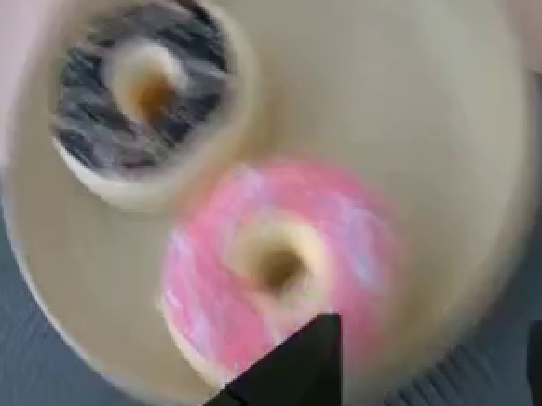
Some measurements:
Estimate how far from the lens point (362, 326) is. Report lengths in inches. 7.2 inches
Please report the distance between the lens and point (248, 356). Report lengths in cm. 19.0 centimeters
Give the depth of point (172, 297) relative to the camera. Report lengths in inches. 8.3 inches
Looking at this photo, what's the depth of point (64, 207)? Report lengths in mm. 256 millimeters
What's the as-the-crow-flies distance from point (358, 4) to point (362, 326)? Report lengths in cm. 13.2 centimeters
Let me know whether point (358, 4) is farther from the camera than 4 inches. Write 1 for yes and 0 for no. 1
